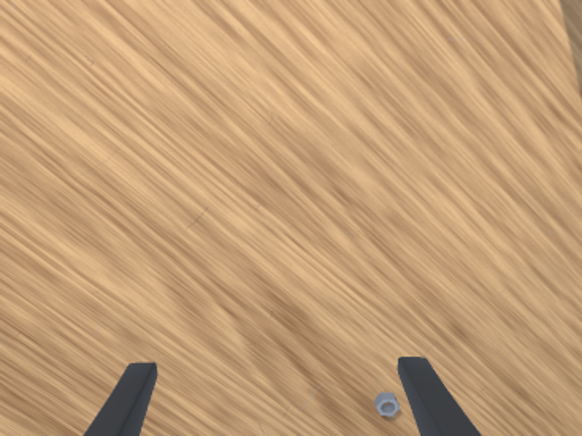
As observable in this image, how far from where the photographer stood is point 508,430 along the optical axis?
207 mm

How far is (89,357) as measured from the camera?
7.65 inches

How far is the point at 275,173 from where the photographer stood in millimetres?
169

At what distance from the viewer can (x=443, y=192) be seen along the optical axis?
17.2 cm

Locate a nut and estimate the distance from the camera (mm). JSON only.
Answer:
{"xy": [390, 406], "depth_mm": 201}

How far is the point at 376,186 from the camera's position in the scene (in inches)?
6.74

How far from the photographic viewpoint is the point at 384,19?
0.15 m
